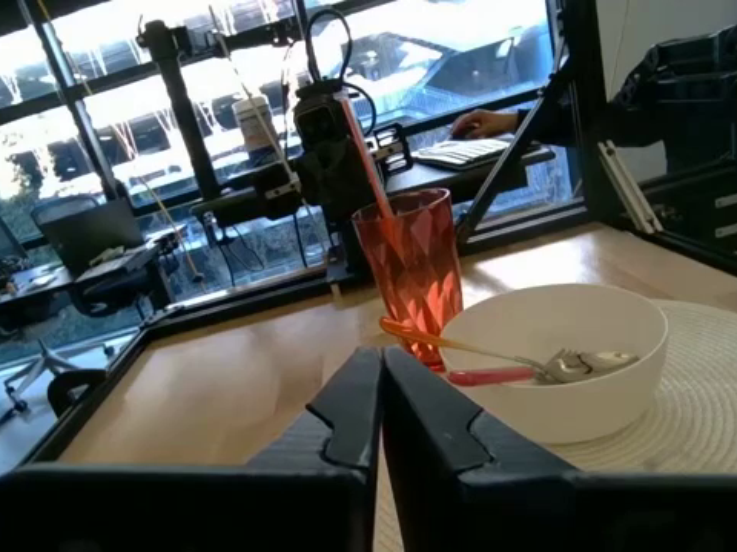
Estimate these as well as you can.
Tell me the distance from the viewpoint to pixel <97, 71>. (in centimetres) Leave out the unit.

312.0

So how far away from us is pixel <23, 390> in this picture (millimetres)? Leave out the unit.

3055

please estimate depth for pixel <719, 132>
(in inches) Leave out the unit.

31.4

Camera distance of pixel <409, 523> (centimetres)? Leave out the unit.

7.9

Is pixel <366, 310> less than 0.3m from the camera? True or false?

False

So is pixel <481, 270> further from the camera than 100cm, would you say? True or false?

False

